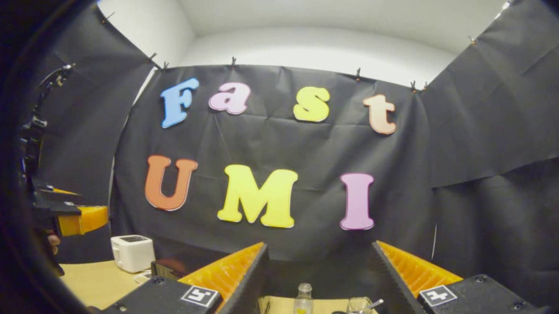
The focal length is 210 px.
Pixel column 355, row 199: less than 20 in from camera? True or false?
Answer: false
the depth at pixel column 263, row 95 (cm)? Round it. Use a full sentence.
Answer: Relative to the camera, pixel column 263, row 95 sits at a depth of 114 cm.
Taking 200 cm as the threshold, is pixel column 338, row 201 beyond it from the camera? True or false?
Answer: false
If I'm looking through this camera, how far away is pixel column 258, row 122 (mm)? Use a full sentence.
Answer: The range from the camera to pixel column 258, row 122 is 1063 mm.
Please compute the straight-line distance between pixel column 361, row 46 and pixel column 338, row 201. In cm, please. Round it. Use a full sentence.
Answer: The distance of pixel column 361, row 46 from pixel column 338, row 201 is about 191 cm.
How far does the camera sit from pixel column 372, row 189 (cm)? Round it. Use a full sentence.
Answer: Pixel column 372, row 189 sits 86 cm from the camera.
